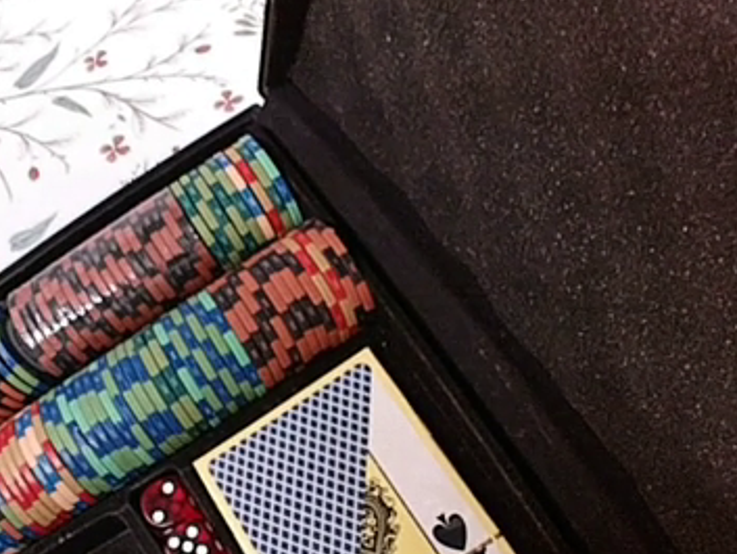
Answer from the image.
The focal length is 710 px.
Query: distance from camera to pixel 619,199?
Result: 157 mm.
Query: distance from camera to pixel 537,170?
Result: 176 mm.
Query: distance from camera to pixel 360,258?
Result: 224 mm.
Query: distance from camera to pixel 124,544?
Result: 218 mm.
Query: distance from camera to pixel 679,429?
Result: 164 mm.
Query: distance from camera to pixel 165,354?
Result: 204 mm.
